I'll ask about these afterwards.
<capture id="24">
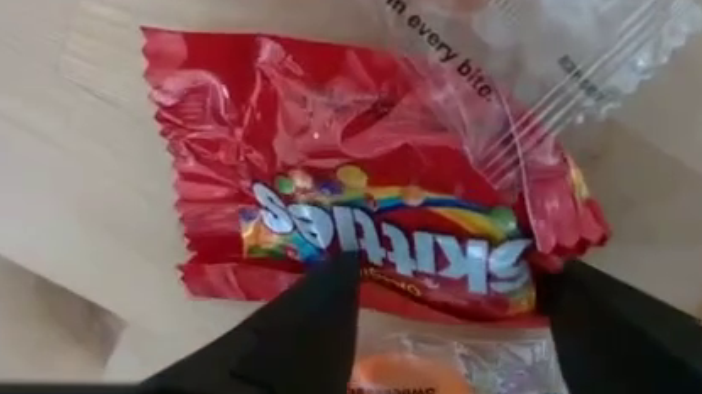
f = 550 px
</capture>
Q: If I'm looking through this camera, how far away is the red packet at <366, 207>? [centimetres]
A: 9.3 cm
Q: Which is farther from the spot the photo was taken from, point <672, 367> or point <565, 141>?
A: point <565, 141>
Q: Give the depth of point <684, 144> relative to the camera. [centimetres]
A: 8.9 cm
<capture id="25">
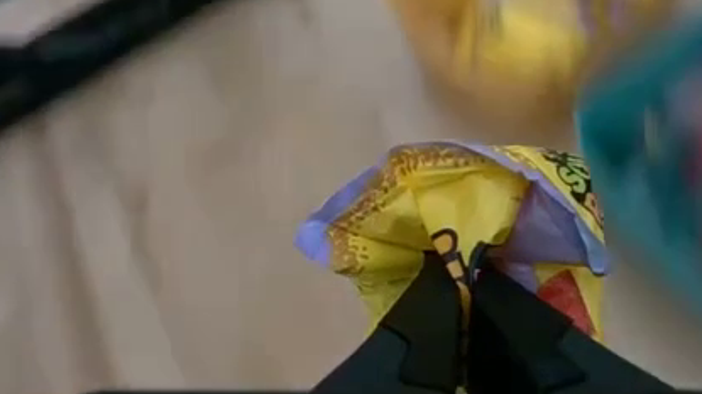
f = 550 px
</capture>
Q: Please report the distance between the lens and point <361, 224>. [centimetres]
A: 10.2 cm
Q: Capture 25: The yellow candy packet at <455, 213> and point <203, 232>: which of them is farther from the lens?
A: point <203, 232>
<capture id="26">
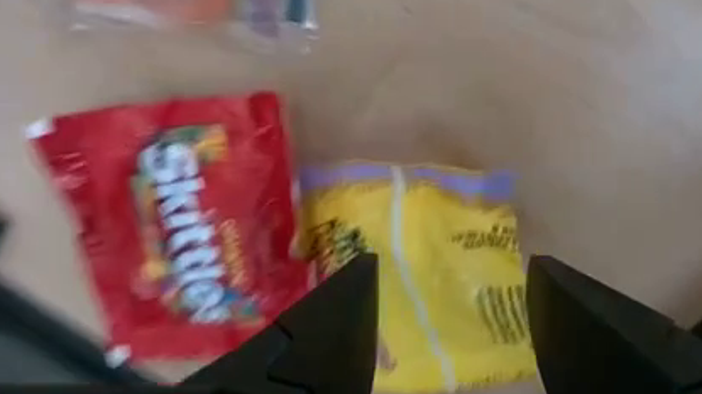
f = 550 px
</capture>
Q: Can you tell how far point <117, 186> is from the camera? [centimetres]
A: 15.8 cm
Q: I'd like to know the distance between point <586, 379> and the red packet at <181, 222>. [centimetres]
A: 11.7 cm
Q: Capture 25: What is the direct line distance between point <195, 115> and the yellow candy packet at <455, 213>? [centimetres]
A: 39.2 cm
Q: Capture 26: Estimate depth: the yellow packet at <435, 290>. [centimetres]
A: 15.0 cm
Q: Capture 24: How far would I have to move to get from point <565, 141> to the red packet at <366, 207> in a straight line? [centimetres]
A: 3.6 cm
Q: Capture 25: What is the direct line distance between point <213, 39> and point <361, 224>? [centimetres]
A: 42.8 cm
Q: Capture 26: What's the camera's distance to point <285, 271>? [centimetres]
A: 16.1 cm
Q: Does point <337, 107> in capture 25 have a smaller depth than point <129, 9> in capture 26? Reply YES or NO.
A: NO
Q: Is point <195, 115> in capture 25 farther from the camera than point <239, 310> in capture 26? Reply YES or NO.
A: YES
